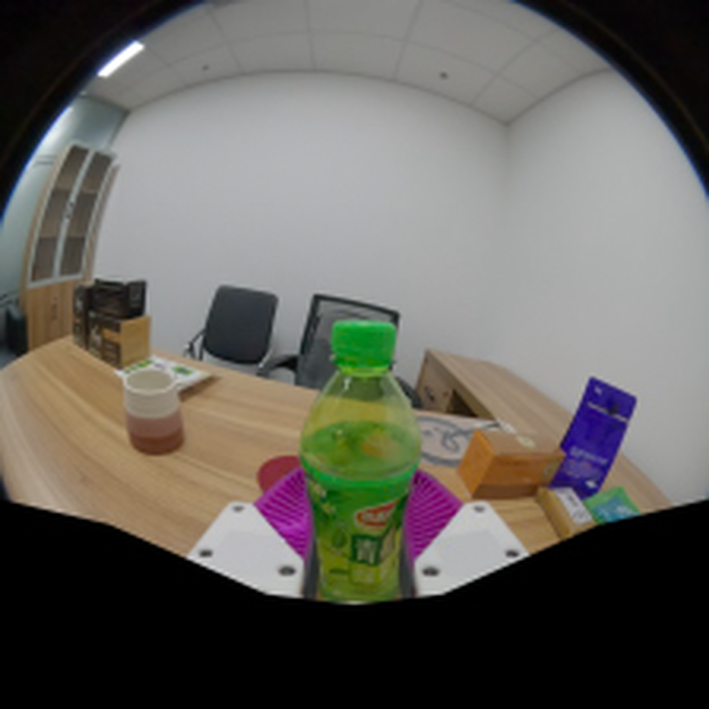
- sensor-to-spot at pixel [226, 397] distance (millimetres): 429
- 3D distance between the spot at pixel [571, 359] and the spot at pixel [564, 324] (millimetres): 155
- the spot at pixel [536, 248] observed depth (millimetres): 1111
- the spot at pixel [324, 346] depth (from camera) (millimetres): 1125
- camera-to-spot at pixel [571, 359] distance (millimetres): 839
